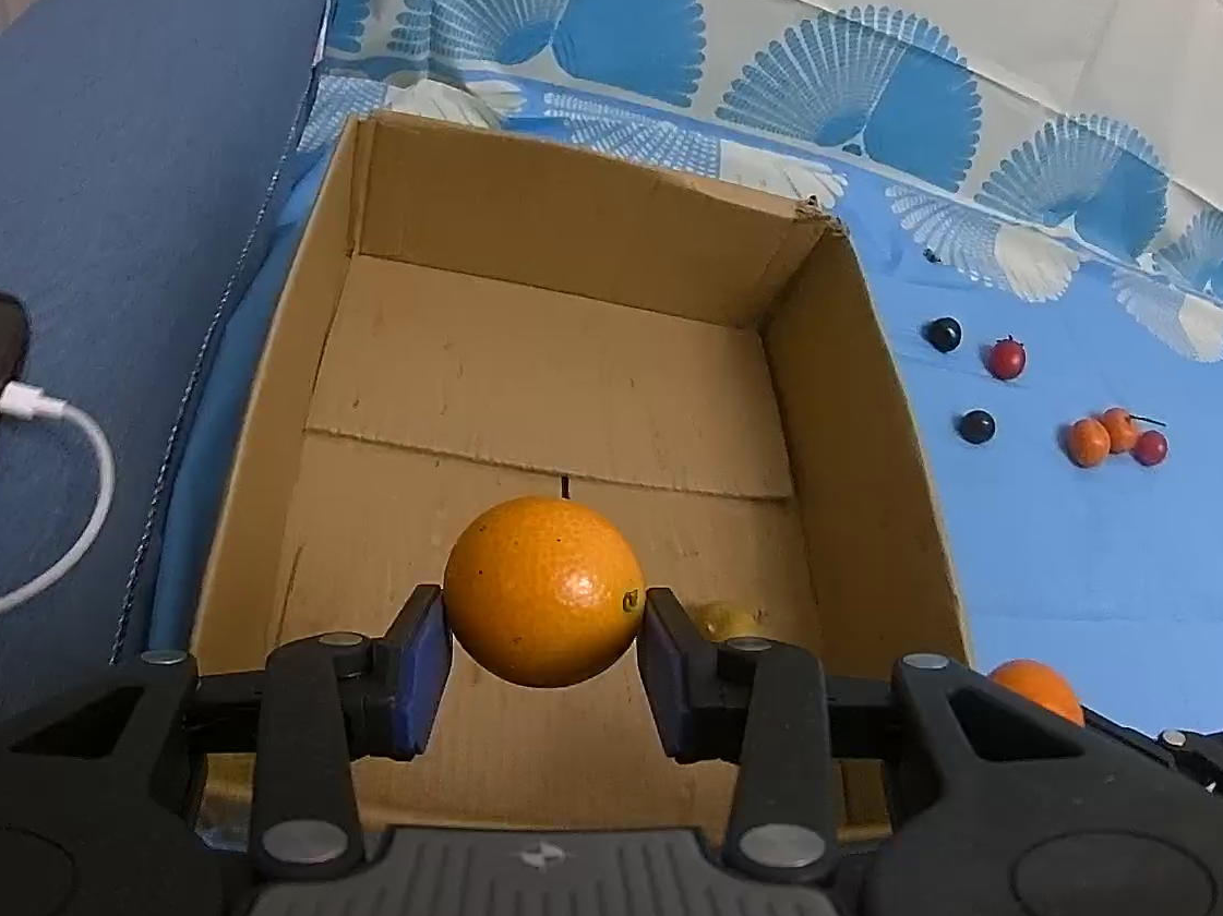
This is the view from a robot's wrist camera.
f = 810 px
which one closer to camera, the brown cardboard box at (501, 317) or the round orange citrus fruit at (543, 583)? The round orange citrus fruit
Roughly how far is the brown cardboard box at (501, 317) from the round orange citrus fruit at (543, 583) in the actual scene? 13.5 in
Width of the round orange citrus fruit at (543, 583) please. 1.4 in
